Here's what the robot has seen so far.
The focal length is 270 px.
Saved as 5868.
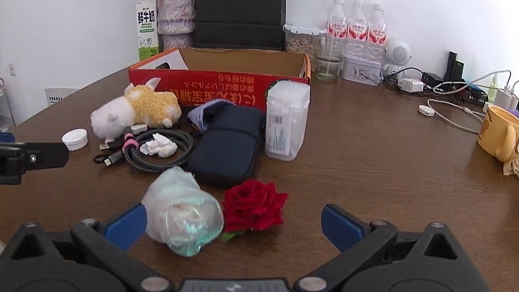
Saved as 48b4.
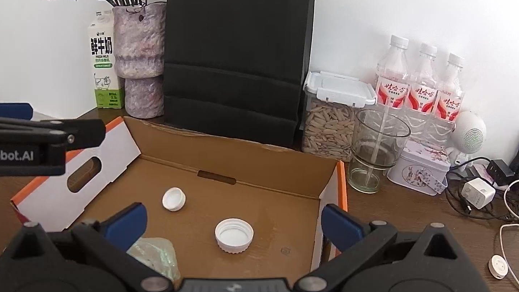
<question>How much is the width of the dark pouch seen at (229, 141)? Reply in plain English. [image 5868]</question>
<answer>The dark pouch seen at (229, 141): about 6.9 centimeters.</answer>
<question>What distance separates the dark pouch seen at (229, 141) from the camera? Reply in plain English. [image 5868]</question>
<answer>The dark pouch seen at (229, 141) sits about 30.4 centimeters away.</answer>
